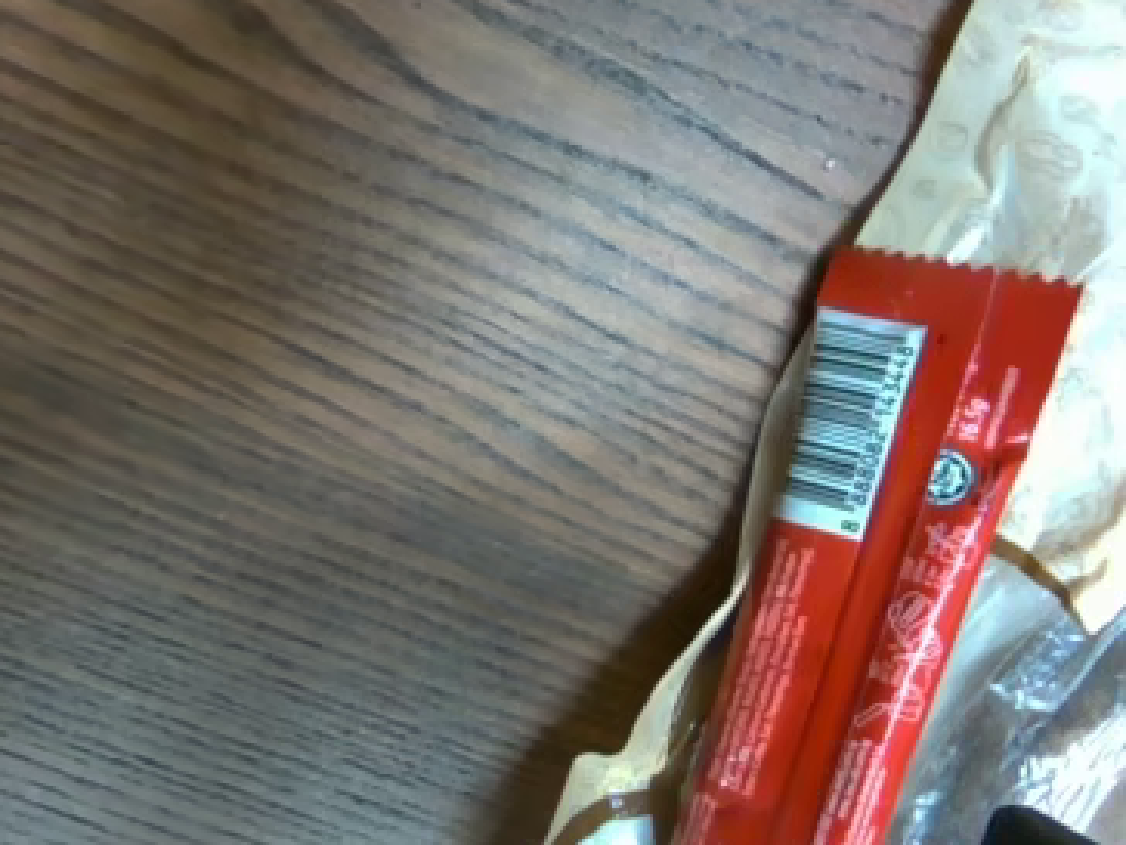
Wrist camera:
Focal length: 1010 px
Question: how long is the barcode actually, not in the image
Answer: 1.2 inches.

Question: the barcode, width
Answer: 0.5 inches.

